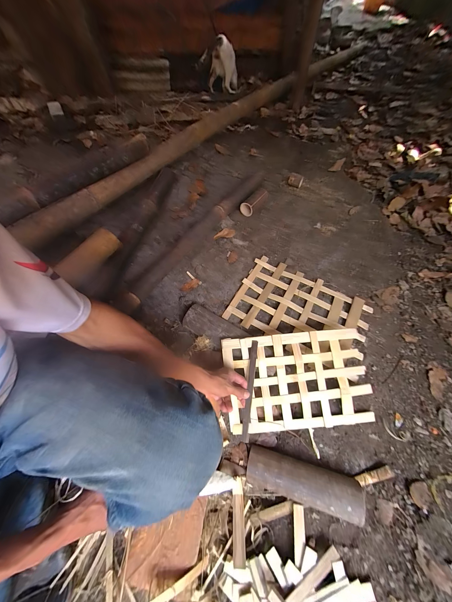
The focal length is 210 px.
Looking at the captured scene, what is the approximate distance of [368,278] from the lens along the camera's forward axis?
69.6 cm

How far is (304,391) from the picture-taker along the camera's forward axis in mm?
511

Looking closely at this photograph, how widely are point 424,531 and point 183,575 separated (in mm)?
461

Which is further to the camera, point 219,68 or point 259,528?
point 219,68

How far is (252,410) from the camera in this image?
20.19 inches

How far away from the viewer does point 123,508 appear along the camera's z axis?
208 mm

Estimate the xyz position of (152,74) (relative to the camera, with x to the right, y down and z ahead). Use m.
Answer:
(-0.521, -1.610, 1.468)

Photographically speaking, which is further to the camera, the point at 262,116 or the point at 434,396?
the point at 262,116

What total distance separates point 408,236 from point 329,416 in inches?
31.48

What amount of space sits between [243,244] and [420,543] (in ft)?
2.715

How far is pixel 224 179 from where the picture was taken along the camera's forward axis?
96.3 centimetres

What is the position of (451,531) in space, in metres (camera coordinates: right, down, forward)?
(0.438, 0.447, 0.400)

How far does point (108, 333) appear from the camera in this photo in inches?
12.83

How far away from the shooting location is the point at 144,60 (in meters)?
1.356

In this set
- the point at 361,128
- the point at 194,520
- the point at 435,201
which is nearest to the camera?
the point at 194,520

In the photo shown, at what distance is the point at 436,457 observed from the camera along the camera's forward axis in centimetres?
45.5

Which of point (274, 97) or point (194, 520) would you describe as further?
point (274, 97)

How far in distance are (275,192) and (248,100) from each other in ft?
2.471

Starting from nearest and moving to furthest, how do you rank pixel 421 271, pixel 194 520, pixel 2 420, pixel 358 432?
pixel 2 420, pixel 194 520, pixel 358 432, pixel 421 271

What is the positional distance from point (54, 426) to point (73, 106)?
172.7 centimetres

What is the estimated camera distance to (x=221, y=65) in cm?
126.5

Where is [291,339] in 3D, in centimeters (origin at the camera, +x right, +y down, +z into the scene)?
(16.9, 10.0, 53.7)

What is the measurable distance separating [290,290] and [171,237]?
1.608 ft
